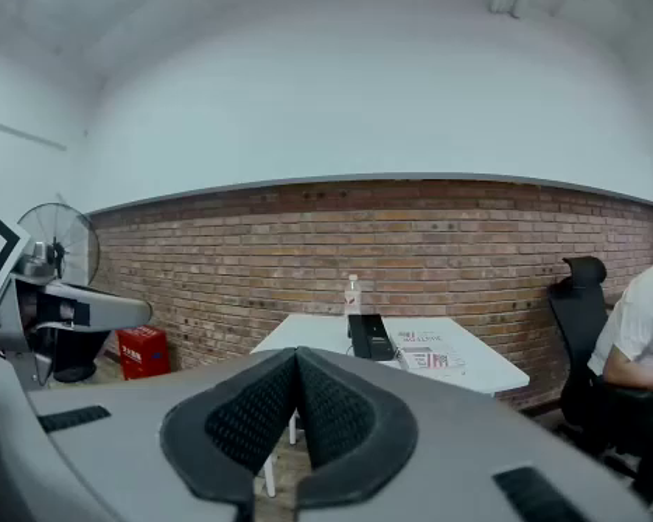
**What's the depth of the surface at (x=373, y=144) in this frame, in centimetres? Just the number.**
90.1

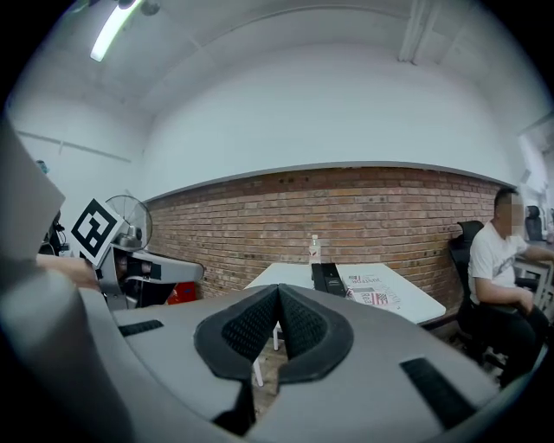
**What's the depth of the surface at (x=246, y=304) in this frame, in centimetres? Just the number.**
7.3

